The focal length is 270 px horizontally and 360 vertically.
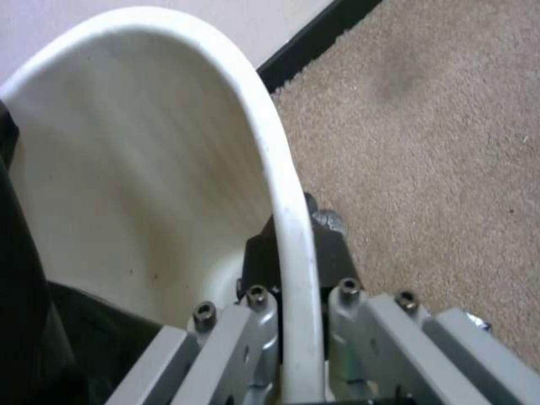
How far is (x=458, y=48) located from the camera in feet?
1.259

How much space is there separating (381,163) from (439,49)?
163mm

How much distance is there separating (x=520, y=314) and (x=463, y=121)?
180 mm

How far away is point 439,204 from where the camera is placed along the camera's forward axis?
12.70 inches

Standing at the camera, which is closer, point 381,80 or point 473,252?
point 473,252

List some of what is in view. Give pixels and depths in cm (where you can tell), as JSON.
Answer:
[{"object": "wall", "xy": [254, 28], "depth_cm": 43.6}, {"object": "bag", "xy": [23, 292]}]

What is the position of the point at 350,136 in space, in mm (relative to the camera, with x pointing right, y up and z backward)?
(116, 75, -397)

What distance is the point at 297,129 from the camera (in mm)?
433

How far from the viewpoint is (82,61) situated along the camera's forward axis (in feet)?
0.527

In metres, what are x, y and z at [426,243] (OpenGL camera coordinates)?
(0.180, -0.033, -0.314)

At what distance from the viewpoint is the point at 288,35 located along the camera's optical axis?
1.552 ft

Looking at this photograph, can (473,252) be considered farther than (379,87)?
No

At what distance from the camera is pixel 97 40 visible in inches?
6.07

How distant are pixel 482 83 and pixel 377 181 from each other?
0.167m

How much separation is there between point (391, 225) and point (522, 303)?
131 mm

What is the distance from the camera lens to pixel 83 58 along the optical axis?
0.160 m

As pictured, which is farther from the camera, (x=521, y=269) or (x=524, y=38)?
(x=524, y=38)

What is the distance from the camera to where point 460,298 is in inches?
11.19
